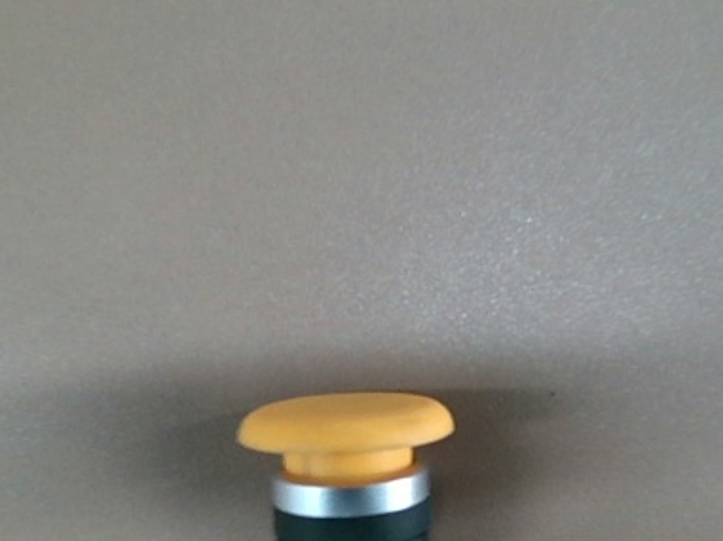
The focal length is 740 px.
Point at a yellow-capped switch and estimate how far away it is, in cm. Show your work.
Position in the image: (353, 437)
Opposite edges: (238, 439), (439, 439)
Apparent span = 439 - 238 = 201 px
Real span: about 3.6 cm
Depth = focal length * real span / apparent span = 740 * 3.6 / 201 = 13.3 cm
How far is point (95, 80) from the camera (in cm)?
15.2
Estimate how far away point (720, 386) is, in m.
0.145
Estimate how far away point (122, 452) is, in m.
0.155
